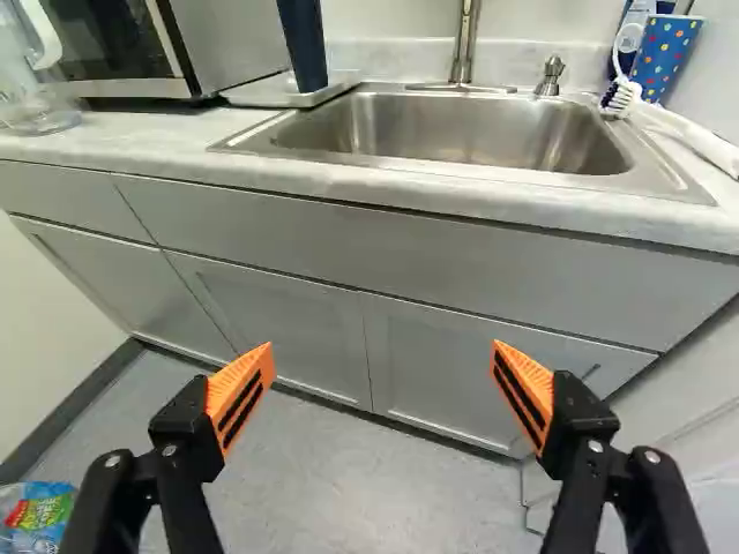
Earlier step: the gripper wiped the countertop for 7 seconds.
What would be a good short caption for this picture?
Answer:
Robot gripper facing a kitchen sink counter
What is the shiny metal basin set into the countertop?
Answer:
A stainless steel sink
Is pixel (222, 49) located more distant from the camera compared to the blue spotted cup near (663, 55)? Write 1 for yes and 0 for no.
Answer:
1
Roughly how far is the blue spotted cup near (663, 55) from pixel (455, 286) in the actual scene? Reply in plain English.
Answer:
Close to 23.1 in.
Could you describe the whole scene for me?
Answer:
A pale countertop with a metal sink and faucet runs above a row of grey cabinets. Various items sit on the counter, including a scrub brush and an appliance with a dark front. Two black and orange gripper fingers reach in from the bottom, over a light grey floor.
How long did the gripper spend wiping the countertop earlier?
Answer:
7 seconds
